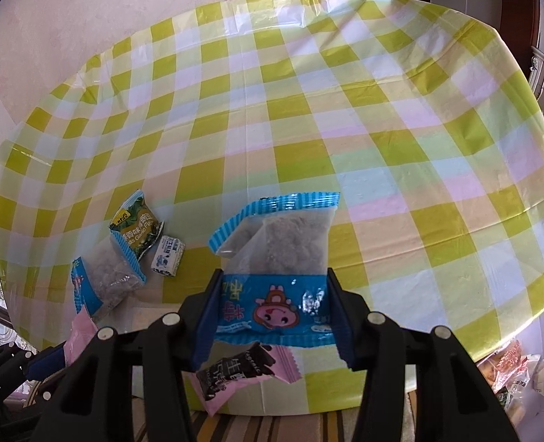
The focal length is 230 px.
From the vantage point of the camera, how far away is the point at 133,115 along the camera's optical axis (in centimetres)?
37.3

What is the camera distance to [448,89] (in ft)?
0.696

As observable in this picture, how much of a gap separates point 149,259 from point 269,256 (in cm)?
15.7

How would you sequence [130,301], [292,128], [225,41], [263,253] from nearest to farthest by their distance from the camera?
[263,253], [130,301], [292,128], [225,41]

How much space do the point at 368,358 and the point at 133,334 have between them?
85 mm

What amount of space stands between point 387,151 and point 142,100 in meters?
0.457

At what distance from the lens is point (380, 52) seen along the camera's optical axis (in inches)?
11.24

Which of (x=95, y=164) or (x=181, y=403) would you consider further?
(x=95, y=164)

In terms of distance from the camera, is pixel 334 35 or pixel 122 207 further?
pixel 334 35

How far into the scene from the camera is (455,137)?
21.1 centimetres

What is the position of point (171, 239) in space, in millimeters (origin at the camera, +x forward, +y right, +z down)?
(193, -89, 16)

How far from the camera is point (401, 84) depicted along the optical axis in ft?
0.863

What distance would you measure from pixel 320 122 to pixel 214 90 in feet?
0.688

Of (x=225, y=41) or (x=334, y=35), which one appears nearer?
(x=334, y=35)

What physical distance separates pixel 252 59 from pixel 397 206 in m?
0.368

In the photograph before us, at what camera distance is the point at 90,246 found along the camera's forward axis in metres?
0.227

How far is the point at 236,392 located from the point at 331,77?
40.4 centimetres

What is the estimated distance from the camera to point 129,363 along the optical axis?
0.062 metres

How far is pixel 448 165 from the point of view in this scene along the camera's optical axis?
0.653ft

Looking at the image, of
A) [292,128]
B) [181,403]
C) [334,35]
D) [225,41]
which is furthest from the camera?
[225,41]

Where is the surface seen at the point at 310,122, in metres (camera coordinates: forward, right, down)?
(0.268, 0.047, -0.122)

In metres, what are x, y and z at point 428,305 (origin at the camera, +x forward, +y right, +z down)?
(0.139, 0.117, 0.064)

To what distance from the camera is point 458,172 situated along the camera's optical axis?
0.192 m
